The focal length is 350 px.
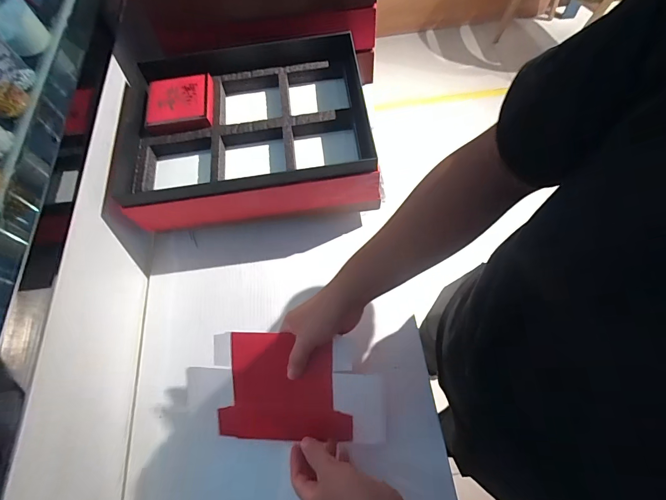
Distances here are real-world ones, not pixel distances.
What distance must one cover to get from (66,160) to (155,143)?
133 mm

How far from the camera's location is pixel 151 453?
1.480ft

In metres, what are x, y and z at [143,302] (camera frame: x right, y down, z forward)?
(-0.300, 0.082, 0.555)

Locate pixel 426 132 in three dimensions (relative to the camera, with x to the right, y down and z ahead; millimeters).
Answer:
(564, -712, 2129)

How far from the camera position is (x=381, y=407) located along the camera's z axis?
449 mm

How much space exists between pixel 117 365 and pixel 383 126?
1.849 m

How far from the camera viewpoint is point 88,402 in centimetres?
46.9

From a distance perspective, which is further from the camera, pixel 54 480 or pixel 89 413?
pixel 89 413

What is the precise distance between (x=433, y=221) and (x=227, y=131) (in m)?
0.350

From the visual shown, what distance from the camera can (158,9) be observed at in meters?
0.510

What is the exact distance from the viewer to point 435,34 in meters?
2.179

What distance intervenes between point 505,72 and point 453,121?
1.232ft

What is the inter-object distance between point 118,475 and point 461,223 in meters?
0.511

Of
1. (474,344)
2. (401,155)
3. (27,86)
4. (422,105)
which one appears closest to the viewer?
(474,344)

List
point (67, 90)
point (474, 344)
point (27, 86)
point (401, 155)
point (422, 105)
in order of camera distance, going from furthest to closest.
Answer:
point (401, 155), point (422, 105), point (67, 90), point (27, 86), point (474, 344)

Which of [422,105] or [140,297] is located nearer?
[140,297]

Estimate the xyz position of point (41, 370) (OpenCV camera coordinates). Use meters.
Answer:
(-0.374, 0.155, 0.451)

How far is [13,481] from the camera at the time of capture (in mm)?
384

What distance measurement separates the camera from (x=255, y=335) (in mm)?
407

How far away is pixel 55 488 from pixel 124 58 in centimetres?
59.3

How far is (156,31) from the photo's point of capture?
0.537 meters

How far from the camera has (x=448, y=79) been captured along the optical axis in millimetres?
2002

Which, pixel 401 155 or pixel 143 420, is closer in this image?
pixel 143 420
